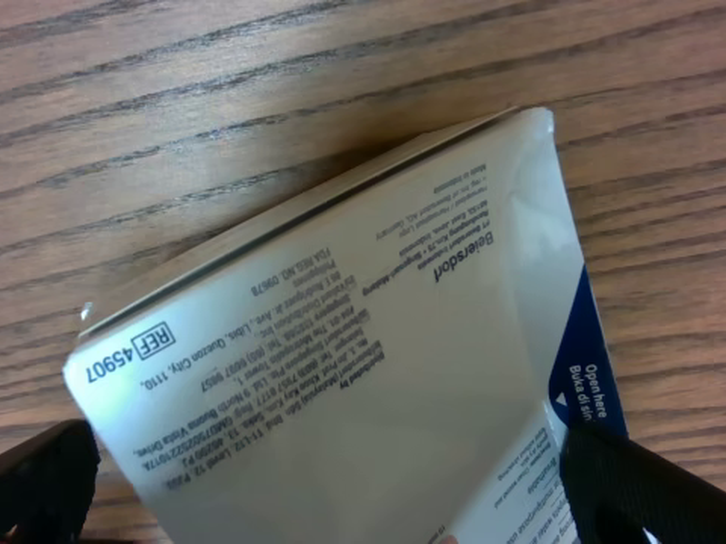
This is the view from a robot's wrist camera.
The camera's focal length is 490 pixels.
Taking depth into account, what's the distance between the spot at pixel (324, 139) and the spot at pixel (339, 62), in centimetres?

Straight line: 1.6 centimetres.

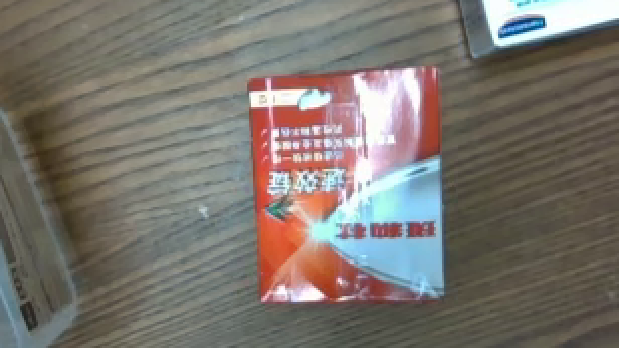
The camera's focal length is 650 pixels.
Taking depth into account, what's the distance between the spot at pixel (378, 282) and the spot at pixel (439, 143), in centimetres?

Straight line: 5.6 centimetres.

